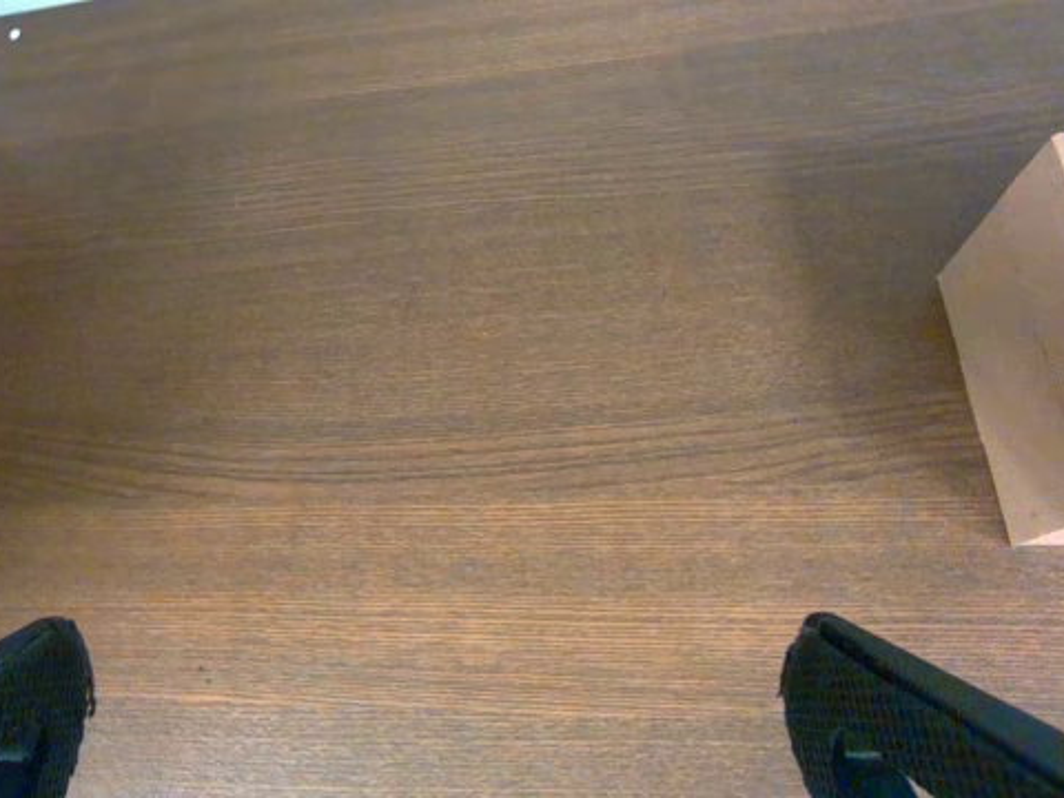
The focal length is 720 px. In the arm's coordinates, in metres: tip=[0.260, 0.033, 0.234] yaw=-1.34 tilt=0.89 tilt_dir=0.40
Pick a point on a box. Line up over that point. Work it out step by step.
Box: at (1051, 273)
Going straight down, the gripper lands at: (561, 700)
Offset right in the image: about 0.194 m
Offset up in the image: about 0.143 m
Image right, in the arm's axes = (cos(yaw), sin(yaw)) = (cos(-1.34), sin(-1.34)) = (0.229, -0.973)
Image up, in the arm's axes = (-sin(yaw), cos(yaw)) = (0.973, 0.229)
Move = offset right * image right + offset up * image up = 0.194 * (0.229, -0.973) + 0.143 * (0.973, 0.229) = (0.184, -0.156) m
Target = tip + move = (0.260, 0.033) + (0.184, -0.156) = (0.444, -0.123) m
Distance to move = sqrt(0.184^2 + (-0.156)^2) = 0.241 m
Lined up to begin with (within 0.02 m)? 0.241 >= 0.02, so no
